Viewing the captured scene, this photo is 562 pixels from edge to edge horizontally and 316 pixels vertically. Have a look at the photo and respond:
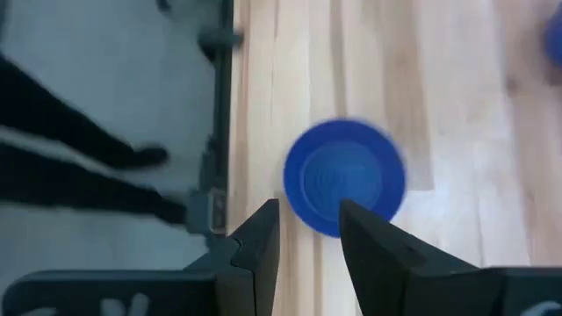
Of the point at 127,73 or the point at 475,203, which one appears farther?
the point at 127,73

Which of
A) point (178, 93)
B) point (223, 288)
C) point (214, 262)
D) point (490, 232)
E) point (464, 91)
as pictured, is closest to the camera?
point (223, 288)

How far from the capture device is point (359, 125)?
0.302 metres

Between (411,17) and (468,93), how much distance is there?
0.120 m

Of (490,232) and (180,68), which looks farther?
(180,68)

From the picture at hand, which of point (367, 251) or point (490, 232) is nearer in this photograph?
point (367, 251)

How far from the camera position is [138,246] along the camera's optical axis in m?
1.183

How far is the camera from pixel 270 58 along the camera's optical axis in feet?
1.225

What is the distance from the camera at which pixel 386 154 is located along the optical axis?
30.5cm

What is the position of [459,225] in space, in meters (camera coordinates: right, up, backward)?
(0.192, -0.071, -0.305)

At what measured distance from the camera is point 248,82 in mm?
370

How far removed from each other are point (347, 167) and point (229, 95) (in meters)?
0.176

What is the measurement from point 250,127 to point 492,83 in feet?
0.958

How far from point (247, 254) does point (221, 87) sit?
1.114 feet

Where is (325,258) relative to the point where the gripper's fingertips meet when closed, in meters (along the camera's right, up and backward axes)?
(0.038, -0.092, -0.206)

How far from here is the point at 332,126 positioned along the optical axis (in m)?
0.308

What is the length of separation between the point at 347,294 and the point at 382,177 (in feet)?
0.435

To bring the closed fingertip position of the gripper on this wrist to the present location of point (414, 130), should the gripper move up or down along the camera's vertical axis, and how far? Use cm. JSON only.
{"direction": "up", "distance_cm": 5.2}

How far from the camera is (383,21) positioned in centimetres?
36.4

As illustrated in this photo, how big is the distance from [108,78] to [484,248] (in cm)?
158.3

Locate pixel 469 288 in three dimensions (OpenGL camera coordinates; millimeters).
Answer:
(28, -19, -42)

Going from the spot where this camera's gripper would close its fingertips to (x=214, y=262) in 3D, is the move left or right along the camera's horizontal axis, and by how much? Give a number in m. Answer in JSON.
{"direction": "left", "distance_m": 0.025}

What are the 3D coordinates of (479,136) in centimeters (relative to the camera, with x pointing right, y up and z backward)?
(22.6, 2.6, -32.1)

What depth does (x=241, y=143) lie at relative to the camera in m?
0.355

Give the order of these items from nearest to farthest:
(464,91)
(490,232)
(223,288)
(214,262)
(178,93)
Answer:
(223,288) < (214,262) < (490,232) < (464,91) < (178,93)

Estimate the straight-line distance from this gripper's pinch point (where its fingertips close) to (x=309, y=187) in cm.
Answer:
22.4

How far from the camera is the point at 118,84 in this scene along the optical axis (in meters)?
1.353
